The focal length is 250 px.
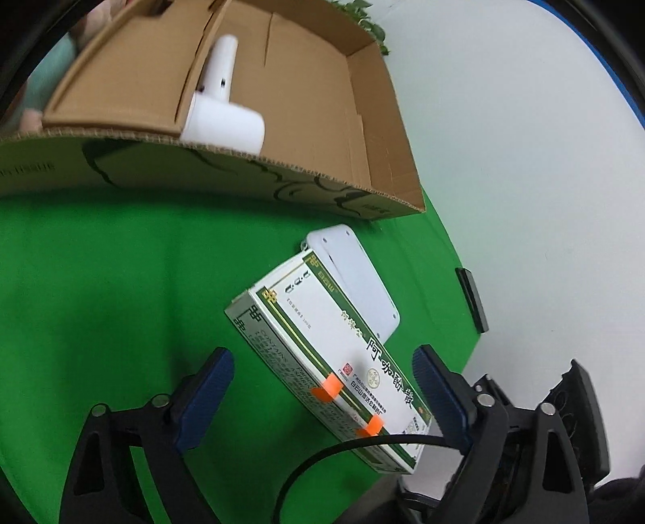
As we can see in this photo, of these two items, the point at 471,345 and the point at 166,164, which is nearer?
the point at 166,164

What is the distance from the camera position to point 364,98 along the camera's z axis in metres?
0.318

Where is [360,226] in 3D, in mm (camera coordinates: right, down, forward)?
(42, -60, 292)

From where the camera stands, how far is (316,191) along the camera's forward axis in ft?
0.623

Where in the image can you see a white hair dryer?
(225, 113)

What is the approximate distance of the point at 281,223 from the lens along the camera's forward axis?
8.02 inches

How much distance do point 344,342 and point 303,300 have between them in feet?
0.124

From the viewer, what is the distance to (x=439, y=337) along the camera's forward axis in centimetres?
34.9

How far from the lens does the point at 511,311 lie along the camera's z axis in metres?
0.580

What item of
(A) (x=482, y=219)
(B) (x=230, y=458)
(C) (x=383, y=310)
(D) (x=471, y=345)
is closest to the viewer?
(B) (x=230, y=458)

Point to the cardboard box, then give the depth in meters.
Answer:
(282,178), 0.157 meters

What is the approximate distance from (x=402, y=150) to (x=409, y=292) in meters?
0.192

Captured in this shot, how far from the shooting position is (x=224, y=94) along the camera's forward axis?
0.437ft

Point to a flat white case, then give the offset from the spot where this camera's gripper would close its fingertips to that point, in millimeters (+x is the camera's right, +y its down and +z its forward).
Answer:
[354, 277], offset (25, -34, 77)

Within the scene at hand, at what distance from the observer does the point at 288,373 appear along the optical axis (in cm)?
14.3

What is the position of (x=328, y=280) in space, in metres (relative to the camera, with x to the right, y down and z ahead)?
(0.002, 0.002, 0.164)

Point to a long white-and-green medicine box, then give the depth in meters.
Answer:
(335, 354), 0.145 meters

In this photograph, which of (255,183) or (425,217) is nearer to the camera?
(255,183)

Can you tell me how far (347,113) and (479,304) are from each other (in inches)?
21.80

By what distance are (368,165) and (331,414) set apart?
1.020 feet

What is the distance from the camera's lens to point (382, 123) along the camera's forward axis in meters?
0.304
